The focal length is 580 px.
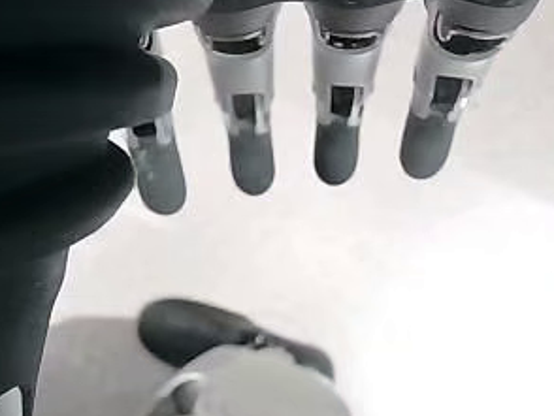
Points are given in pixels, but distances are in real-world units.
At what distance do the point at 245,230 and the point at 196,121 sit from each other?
11.7 cm

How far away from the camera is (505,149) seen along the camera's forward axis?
55.6cm

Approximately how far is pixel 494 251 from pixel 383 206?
113mm

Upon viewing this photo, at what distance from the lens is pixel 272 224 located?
21.85 inches

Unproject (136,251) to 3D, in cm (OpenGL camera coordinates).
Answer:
(-13.4, -4.3, -55.5)

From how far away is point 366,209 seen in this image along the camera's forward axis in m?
0.553

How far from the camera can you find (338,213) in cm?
55.4

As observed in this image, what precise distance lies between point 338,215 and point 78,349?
0.910ft

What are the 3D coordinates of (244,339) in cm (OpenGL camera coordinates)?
(-3.0, -12.3, -52.4)

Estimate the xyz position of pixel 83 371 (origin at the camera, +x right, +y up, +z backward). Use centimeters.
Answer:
(-18.2, -15.6, -54.0)

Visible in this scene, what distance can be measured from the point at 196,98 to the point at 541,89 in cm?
33.3

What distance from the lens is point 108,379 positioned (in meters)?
0.538

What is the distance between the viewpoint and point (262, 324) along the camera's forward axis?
0.539 m

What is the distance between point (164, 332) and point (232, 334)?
6.3 centimetres

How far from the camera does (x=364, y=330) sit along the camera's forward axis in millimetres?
534

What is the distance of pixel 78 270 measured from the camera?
0.554 m

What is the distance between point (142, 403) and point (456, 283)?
31.8 cm

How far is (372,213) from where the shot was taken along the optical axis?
55.2 cm
